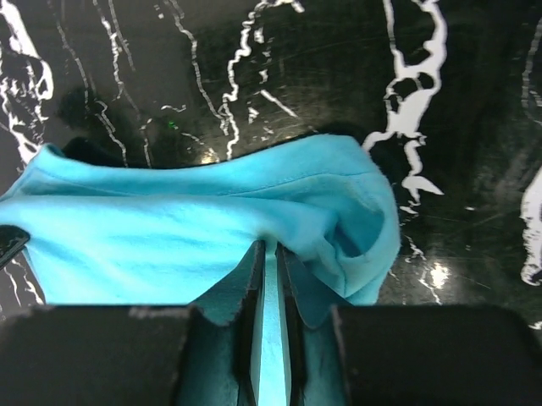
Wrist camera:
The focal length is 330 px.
How much do the fingers need to go left or right to get in line with the turquoise cloth located at (124,236)?
(A) right by 7.5 centimeters
(B) left by 7.5 centimeters

(B)

Measured only along the gripper's pointing direction, how far away from the fingertips is the turquoise cloth located at (124,236)?

1.6 centimeters.

